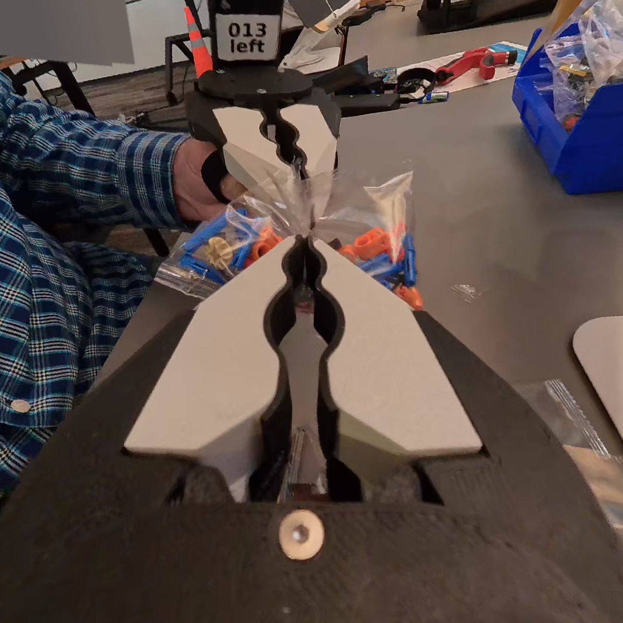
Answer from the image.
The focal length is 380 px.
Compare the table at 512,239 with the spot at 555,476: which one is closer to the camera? spot at 555,476
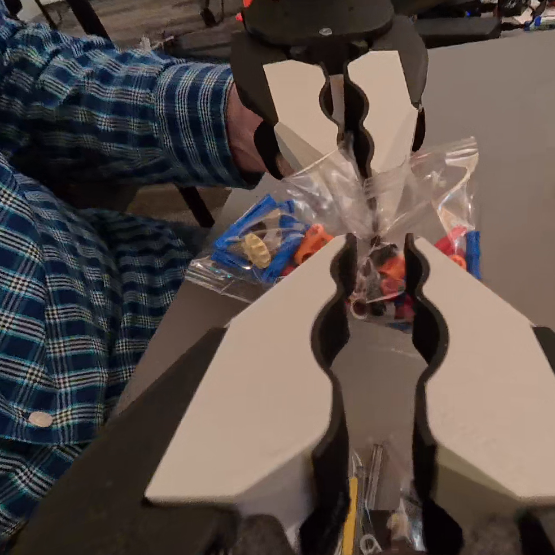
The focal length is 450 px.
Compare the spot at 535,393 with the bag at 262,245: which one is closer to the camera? spot at 535,393
